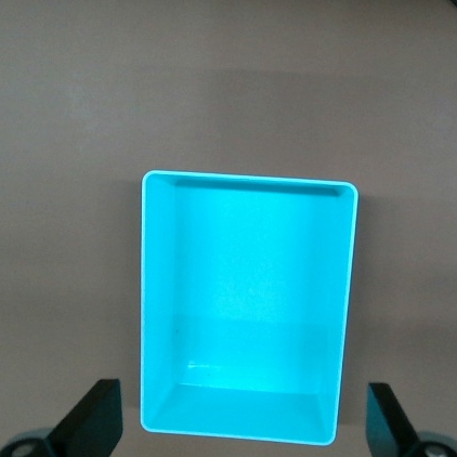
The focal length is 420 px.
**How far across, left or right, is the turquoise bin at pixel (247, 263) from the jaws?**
Left: 2.4 centimeters.

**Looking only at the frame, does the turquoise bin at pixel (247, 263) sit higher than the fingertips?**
Yes.

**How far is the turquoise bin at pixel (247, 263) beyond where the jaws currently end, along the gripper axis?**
41.1 centimeters.

